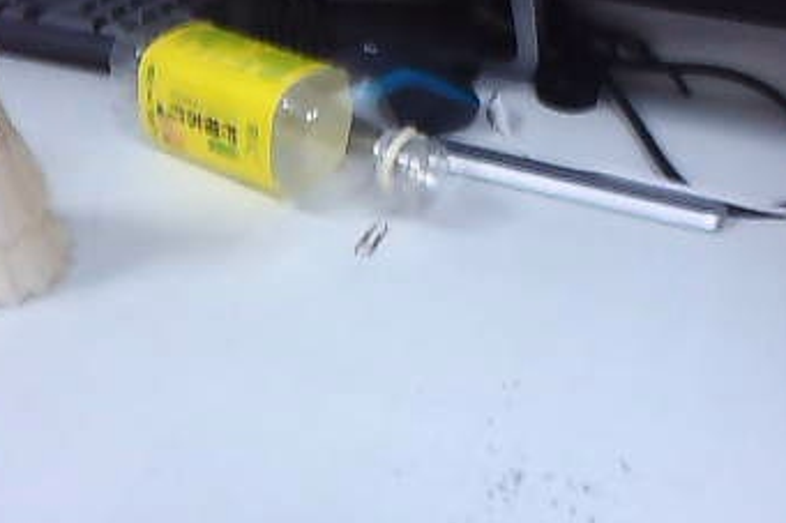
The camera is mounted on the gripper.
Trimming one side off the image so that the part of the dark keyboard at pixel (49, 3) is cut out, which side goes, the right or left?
left

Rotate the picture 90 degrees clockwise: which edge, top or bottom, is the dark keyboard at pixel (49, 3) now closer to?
top

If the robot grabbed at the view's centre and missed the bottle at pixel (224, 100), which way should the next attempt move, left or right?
left

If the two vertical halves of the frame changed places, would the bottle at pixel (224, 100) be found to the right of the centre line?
yes

